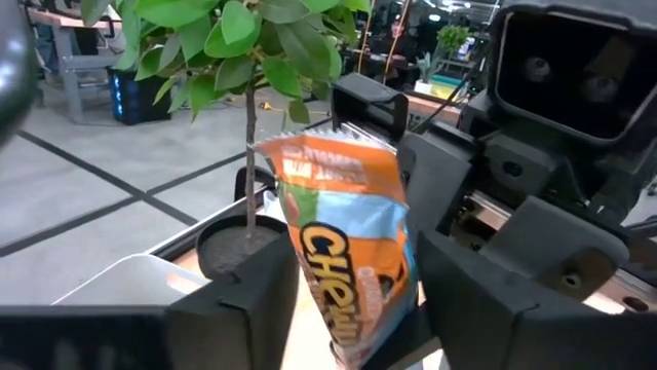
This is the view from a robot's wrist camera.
Prompt: Which way should I jog the tool to line it up with the black plant pot at pixel 222,252, left or right? Answer in JSON.
Response: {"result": "left"}

Prompt: Please tell me the depth of the black plant pot at pixel 222,252 as seen from the camera. (Unit: millimetres) Answer in JSON.
Response: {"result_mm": 390}

